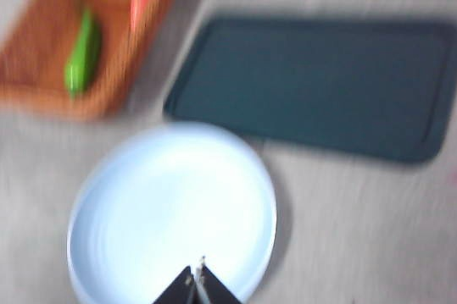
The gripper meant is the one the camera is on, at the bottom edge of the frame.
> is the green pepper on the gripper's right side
no
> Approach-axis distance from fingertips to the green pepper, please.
36.4 cm
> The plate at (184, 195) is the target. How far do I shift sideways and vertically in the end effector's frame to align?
left: 1.2 cm; down: 5.7 cm
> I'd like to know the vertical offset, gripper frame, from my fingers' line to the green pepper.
up: 5.9 cm
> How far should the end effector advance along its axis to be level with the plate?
24.7 cm
